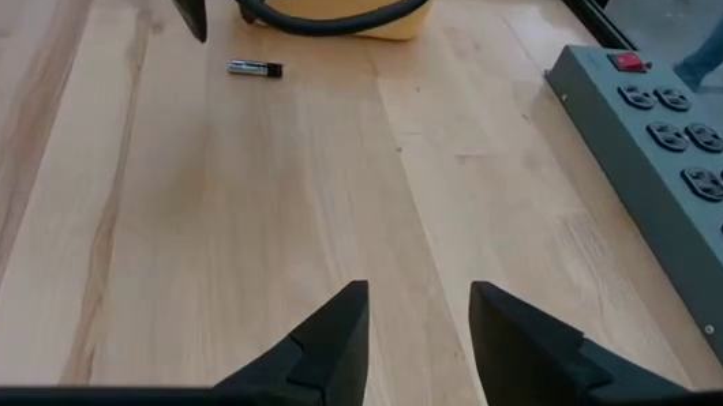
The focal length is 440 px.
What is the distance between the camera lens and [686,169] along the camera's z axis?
317 mm

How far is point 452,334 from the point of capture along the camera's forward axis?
248mm

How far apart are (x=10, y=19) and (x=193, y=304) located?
293 millimetres

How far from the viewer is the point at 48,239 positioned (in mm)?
244

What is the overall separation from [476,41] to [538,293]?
29.9 cm

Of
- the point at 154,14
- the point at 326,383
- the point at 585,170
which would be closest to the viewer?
the point at 326,383

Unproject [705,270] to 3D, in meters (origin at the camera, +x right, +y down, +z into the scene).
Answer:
(0.225, 0.044, 0.276)

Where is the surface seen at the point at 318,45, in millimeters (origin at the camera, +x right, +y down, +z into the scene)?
(-39, -143, 409)

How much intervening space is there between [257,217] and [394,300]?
0.099 meters

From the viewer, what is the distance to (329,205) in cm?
29.3

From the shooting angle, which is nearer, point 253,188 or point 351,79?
point 253,188

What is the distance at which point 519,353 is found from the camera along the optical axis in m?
0.075

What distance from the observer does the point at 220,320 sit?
0.758 ft

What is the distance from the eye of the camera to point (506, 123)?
1.267 ft

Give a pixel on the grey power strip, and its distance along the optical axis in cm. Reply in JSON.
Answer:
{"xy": [705, 198], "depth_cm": 30.1}

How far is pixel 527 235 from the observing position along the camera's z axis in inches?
12.06

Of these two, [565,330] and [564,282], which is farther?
[564,282]

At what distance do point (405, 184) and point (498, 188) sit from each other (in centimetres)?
7.3
